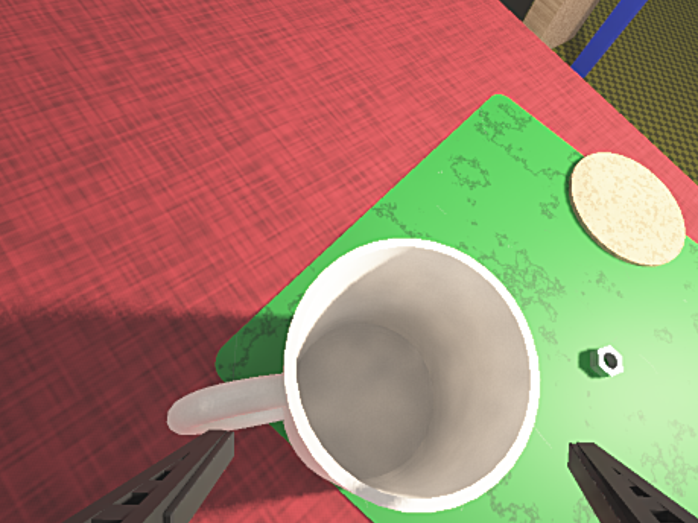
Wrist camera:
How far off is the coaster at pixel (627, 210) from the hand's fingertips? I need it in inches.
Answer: roughly 11.4 inches
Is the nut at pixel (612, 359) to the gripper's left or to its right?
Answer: Right.
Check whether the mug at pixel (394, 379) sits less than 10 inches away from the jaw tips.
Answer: Yes
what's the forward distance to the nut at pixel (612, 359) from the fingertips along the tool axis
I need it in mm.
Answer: Roughly 155 millimetres.
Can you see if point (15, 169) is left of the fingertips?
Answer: Yes
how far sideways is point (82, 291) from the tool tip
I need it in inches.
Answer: Maybe 6.1 inches left.
